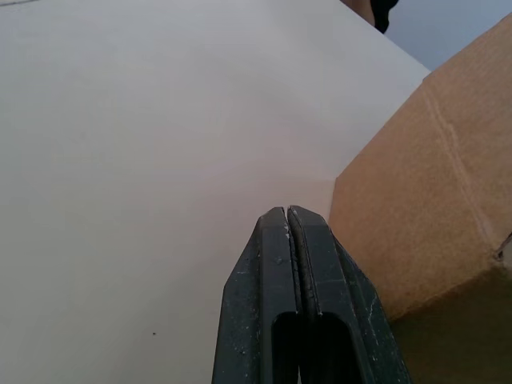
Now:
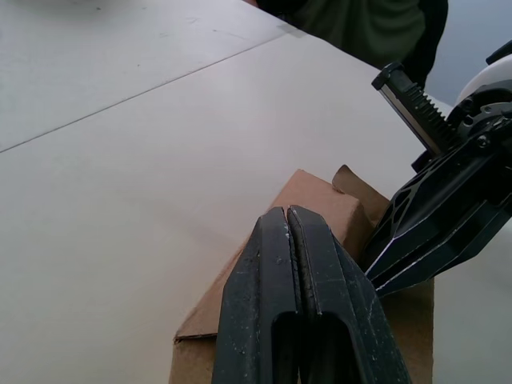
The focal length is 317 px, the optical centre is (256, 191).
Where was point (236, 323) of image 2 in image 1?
on the gripper
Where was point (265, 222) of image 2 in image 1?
on the gripper
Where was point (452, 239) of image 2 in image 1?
moved
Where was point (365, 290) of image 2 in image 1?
on the gripper
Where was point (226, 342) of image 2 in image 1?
on the gripper
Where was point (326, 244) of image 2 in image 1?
on the gripper
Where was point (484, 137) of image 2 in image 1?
out of view
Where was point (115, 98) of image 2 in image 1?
out of view
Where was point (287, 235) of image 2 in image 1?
on the gripper
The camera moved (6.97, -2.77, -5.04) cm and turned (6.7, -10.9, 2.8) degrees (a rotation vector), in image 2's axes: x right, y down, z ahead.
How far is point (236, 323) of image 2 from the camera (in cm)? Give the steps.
Same point in image 1: it moves with the camera, so can't triangulate
Estimated depth ≈ 5.7 cm
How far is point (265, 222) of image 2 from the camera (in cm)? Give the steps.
Same point in image 1: it moves with the camera, so can't triangulate
Estimated depth ≈ 8.0 cm
